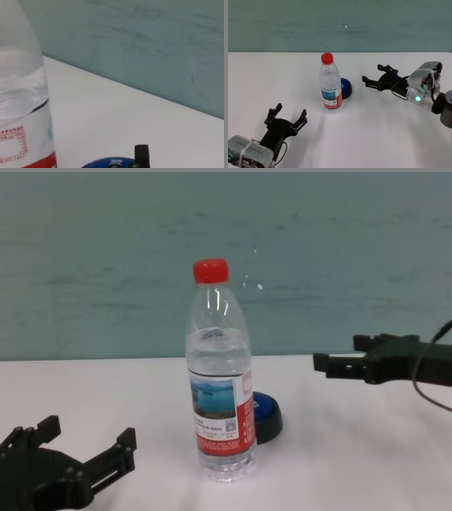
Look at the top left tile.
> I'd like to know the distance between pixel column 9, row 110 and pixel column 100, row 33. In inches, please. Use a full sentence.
The distance of pixel column 9, row 110 from pixel column 100, row 33 is about 17.7 inches.
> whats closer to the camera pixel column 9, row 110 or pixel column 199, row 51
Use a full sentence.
From the camera's viewpoint, the closer of pixel column 9, row 110 and pixel column 199, row 51 is pixel column 9, row 110.
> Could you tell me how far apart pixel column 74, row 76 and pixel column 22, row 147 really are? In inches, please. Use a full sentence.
Pixel column 74, row 76 and pixel column 22, row 147 are 18.4 inches apart.
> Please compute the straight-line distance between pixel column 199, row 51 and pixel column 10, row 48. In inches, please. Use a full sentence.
The direct distance between pixel column 199, row 51 and pixel column 10, row 48 works out to 12.8 inches.
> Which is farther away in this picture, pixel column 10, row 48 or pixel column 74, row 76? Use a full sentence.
Of the pair pixel column 10, row 48 and pixel column 74, row 76, the one farther out is pixel column 74, row 76.
